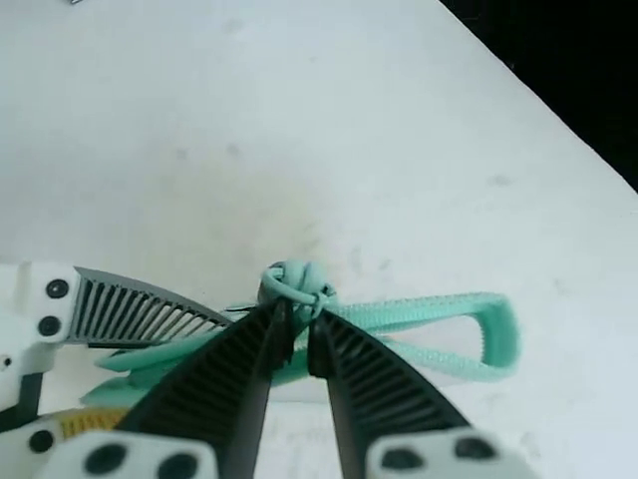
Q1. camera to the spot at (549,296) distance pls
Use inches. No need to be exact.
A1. 16 inches, roughly.

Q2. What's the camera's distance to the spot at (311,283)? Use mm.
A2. Around 151 millimeters.

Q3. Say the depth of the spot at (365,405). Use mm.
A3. The spot at (365,405) sits about 94 millimeters away.

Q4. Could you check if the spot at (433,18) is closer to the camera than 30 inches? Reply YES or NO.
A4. YES

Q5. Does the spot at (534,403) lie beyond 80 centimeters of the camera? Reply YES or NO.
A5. NO

